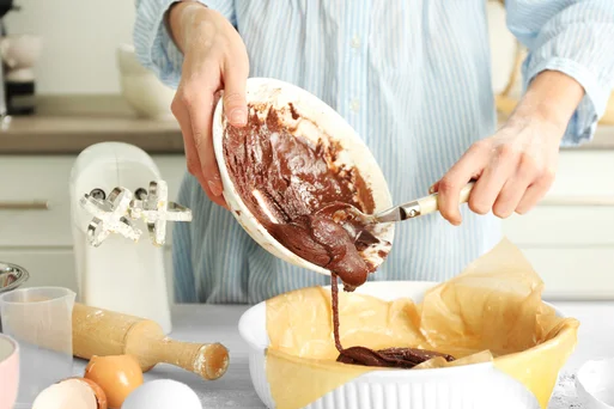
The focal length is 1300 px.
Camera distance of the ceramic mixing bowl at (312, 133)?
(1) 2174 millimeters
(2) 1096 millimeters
2
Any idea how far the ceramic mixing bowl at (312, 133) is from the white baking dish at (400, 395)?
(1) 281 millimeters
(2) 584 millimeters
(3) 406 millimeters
1
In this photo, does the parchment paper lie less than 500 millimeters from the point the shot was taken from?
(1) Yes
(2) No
2
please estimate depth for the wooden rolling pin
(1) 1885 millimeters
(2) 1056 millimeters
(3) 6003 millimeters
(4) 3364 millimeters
2
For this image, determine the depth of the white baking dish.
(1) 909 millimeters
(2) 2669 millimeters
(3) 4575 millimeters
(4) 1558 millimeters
1
